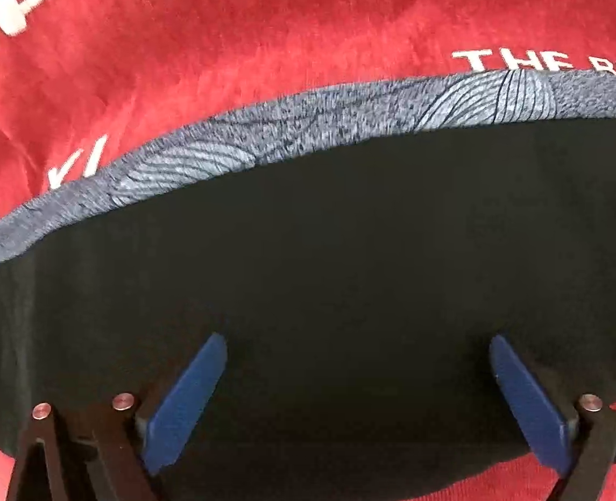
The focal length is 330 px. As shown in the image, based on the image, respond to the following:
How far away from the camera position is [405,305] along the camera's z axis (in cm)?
11.2

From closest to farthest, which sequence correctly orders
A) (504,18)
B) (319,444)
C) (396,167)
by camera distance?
(319,444), (396,167), (504,18)

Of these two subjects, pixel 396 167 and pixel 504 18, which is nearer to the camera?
pixel 396 167

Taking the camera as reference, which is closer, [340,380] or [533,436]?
[533,436]

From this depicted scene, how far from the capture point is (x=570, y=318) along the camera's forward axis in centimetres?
9.6

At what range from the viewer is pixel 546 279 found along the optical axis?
0.337 feet

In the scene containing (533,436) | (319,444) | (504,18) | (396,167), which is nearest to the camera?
(533,436)

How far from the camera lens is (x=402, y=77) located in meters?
0.16

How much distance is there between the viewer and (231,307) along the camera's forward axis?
12.6 centimetres

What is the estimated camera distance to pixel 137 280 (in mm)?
140

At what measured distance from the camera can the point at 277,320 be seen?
121 mm

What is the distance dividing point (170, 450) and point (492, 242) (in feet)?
0.41

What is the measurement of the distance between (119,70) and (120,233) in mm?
128

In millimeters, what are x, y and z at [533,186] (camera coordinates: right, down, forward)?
(93, -26, 113)

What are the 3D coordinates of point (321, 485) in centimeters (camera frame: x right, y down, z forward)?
(0.1, 8.4, 9.8)

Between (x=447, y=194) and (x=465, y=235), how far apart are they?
18mm

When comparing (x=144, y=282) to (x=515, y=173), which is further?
(x=144, y=282)

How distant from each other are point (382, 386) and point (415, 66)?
0.17 m

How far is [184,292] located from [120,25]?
6.72 inches

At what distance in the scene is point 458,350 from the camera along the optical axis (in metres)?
0.10

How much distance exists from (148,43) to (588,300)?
0.912 ft

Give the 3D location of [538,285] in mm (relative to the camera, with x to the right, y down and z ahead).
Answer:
(86, 14, 103)

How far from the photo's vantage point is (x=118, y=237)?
150 mm
